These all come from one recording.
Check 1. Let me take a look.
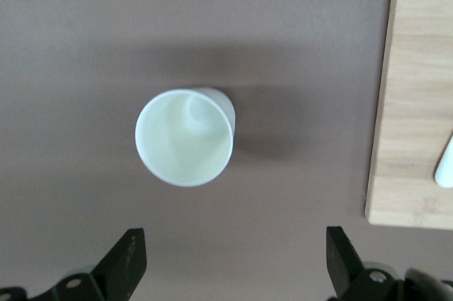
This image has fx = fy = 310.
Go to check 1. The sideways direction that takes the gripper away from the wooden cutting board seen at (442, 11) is left.
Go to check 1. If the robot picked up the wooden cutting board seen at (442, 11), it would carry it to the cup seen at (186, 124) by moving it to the left in the frame.
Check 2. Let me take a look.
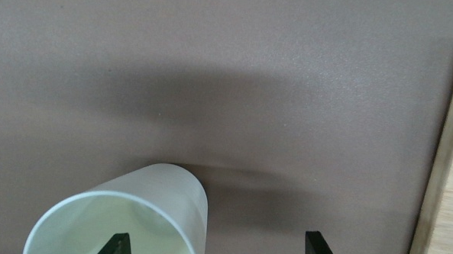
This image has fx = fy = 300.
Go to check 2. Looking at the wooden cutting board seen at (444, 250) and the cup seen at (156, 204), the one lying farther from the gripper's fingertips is the wooden cutting board.
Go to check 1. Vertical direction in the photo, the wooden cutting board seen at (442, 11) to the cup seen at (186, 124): down.
